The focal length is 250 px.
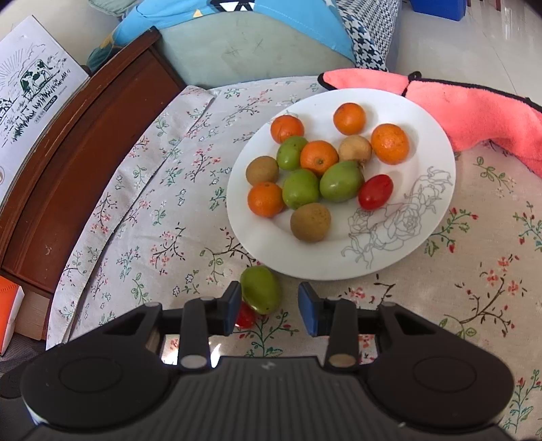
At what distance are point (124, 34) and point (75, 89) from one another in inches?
6.66

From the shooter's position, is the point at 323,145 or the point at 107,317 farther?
the point at 107,317

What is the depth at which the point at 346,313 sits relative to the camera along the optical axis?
82 mm

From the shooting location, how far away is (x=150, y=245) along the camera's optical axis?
10.73 inches

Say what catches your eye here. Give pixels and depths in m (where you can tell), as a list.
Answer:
- small red tomato (245, 319): 0.173 m
- pink cloth (474, 105)
- printed carton (30, 92)
- green fruit (261, 288): 0.168 m
- white plate (257, 244): 0.199 m

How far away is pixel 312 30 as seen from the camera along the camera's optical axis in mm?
249

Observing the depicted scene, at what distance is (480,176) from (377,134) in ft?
0.335

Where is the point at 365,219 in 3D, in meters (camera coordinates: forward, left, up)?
(0.176, -0.072, 0.007)

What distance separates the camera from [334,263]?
164mm

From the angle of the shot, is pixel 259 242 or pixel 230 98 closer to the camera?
pixel 259 242

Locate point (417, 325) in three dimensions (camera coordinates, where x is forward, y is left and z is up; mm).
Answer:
(69, -50, -32)

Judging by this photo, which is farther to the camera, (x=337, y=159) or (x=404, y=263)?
(x=337, y=159)

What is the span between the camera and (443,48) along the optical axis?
697 mm

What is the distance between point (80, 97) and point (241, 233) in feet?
1.039

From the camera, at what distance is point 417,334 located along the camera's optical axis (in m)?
0.067

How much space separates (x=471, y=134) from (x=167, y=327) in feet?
0.818

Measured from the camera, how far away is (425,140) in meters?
0.170

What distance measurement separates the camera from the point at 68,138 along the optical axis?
265mm
